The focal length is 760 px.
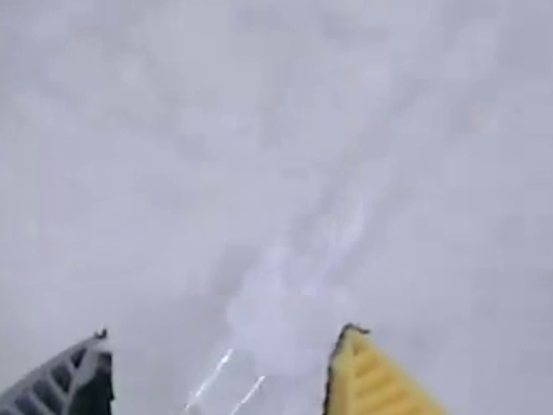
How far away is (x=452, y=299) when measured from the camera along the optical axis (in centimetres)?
17.3

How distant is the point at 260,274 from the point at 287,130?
0.108ft

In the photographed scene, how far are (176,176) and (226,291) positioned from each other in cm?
2.9

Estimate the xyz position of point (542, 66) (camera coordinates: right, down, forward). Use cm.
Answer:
(5.1, -2.7, 16.0)

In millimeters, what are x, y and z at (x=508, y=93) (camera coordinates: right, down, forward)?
(46, -22, 161)

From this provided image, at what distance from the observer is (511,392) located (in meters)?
0.180

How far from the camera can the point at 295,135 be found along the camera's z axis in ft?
0.535

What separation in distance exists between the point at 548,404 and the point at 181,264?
89 millimetres

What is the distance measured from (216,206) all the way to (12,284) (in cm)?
5.2

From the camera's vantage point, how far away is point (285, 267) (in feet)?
0.562

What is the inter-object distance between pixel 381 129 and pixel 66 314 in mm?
83

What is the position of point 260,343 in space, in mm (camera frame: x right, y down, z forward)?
(-4, 32, 176)

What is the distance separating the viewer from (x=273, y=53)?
0.158 m

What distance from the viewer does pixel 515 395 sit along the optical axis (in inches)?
7.09

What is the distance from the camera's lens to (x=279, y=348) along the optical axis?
0.580 feet

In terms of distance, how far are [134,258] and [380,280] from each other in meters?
0.055

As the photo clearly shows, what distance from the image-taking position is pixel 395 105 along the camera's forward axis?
16.1cm

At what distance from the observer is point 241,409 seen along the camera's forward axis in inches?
7.15
